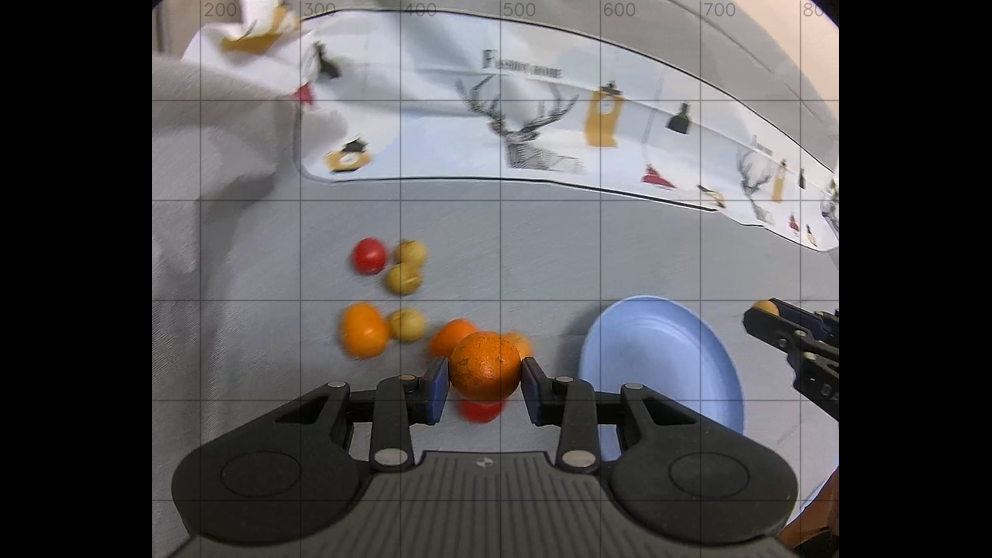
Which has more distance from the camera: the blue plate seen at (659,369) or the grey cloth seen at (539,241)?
the grey cloth

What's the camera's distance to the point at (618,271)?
around 33.3 centimeters

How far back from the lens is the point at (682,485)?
around 4.5 centimeters

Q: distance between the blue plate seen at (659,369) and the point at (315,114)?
around 42.6 centimeters

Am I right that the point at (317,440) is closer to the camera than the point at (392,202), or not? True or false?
true

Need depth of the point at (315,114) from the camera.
around 25.7 centimeters

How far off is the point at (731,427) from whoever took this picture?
around 22.4 centimeters

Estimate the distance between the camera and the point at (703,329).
around 28.1 centimeters

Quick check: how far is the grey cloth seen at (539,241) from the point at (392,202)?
around 16.4 centimeters

